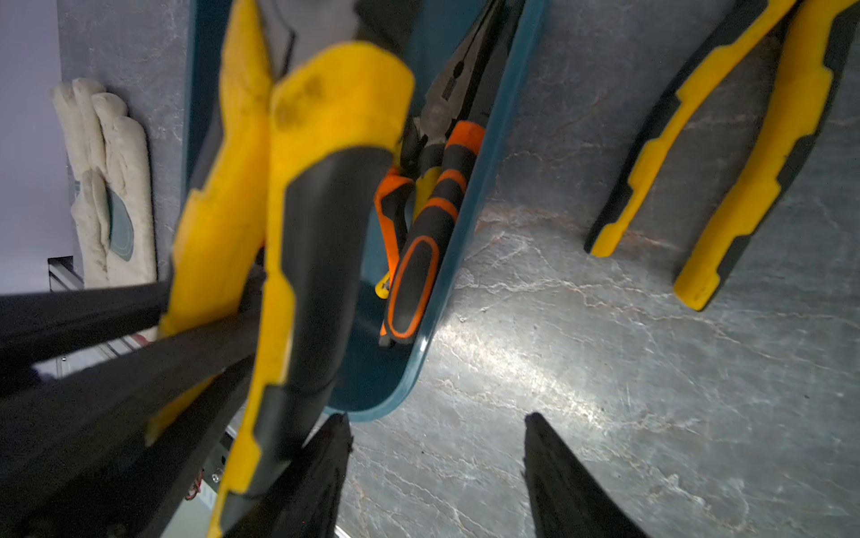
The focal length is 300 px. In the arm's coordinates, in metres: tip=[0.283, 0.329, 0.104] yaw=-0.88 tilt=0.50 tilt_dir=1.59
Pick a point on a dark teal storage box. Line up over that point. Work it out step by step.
Dark teal storage box: at (377, 400)
Spot straight below the gripper: (495, 327)
Gap right in the picture: about -0.042 m
Gap up in the picture: about -0.018 m
Picture right, in the arm's axes = (cos(yaw), sin(yaw)) = (cos(-0.88), sin(-0.88)) = (0.637, -0.771)
Picture up, in the arm's axes = (-sin(yaw), cos(yaw)) = (0.771, 0.637)
Move = gap right * picture right + gap up * picture up = -0.042 * (0.637, -0.771) + (-0.018) * (0.771, 0.637) = (-0.041, 0.021) m
New position = tip + move = (0.283, 0.329) + (-0.041, 0.021) = (0.242, 0.350) m
Distance to move = sqrt((-0.041)^2 + 0.021^2) = 0.046 m
Lined up before moving (within 0.02 m)? 0.046 >= 0.02, so no
